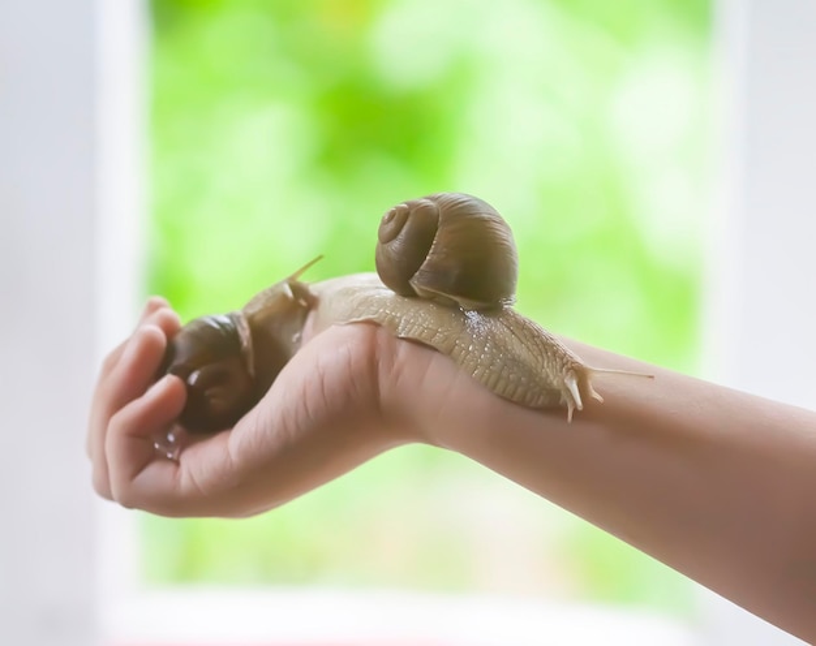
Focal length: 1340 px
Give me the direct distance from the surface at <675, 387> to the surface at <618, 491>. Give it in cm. Roughly 3.4 cm in a straight line.
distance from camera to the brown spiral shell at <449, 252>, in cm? Roughly 36.6 cm from the viewpoint.
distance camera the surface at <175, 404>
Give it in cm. 40.2 cm.
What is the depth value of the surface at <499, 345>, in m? It's roughly 0.358 m from the lens.
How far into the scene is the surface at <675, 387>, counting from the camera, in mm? Depth: 355 mm.
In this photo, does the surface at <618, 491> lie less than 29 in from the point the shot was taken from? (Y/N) Y
